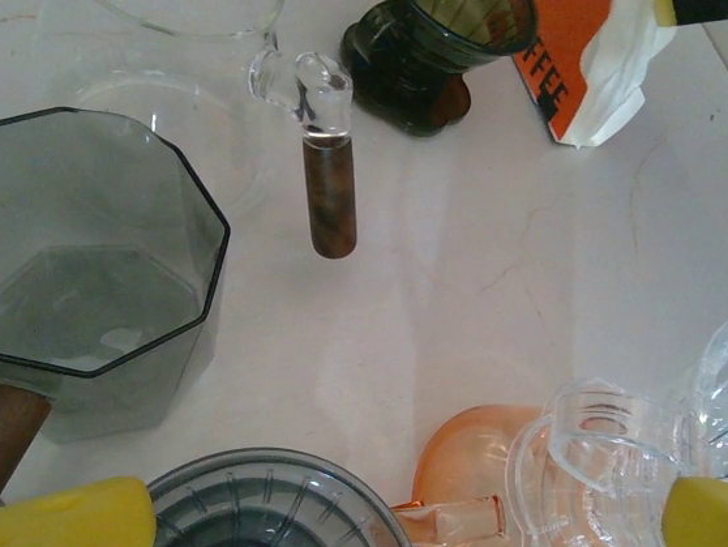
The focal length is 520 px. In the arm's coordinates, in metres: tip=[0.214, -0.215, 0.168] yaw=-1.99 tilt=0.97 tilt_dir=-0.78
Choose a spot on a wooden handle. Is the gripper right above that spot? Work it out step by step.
Wooden handle: pixel (328, 156)
Where the gripper would land: (280, 525)
Gap right in the picture ≈ -0.001 m
Gap up in the picture ≈ 0.137 m
Picture right, in the arm's axes = (cos(yaw), sin(yaw)) = (cos(-1.99), sin(-1.99)) = (-0.407, -0.913)
Picture up, in the arm's axes = (-sin(yaw), cos(yaw)) = (0.913, -0.407)
Move = gap right × picture right + gap up × picture up = -0.001 × (-0.407, -0.913) + 0.137 × (0.913, -0.407) = (0.125, -0.055) m
New position = tip + move = (0.214, -0.215) + (0.125, -0.055) = (0.339, -0.270) m
Distance to move = √(0.125² + (-0.055)²) = 0.137 m
Lined up (within 0.02 m)? 0.137 ≥ 0.02, so no
